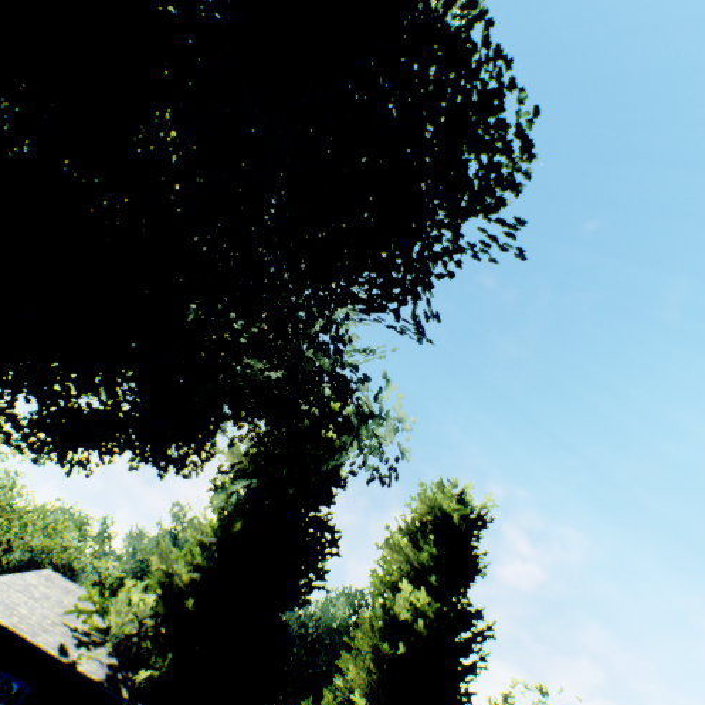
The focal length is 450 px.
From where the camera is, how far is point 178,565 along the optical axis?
62.0 ft

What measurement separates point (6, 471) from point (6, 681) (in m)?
45.7

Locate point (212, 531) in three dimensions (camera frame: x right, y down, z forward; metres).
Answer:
(-5.78, 7.37, 18.17)

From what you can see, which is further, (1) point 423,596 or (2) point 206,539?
(1) point 423,596

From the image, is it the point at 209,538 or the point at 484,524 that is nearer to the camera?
the point at 209,538

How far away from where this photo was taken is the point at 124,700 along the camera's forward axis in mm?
12383

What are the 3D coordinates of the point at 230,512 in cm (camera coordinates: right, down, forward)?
(-582, 766, 2110)

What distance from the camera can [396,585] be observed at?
97.7ft

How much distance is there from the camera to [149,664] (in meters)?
14.0

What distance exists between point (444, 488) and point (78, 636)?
24951 mm

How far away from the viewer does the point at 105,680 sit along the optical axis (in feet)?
41.4

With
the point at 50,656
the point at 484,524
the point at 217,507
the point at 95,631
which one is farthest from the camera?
the point at 484,524

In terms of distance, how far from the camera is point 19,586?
609 inches

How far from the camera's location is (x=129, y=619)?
49.7 ft

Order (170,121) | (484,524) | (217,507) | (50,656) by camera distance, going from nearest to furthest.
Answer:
(50,656), (170,121), (217,507), (484,524)

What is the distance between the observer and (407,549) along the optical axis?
31925mm

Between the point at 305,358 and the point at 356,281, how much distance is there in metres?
5.80

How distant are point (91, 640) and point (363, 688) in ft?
57.0

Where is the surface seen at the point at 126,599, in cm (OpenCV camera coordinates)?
(-774, 850, 1500)

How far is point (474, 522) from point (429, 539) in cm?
391

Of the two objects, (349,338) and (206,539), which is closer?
(349,338)

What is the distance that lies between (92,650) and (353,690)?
58.3ft

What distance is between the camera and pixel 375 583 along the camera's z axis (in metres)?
29.0
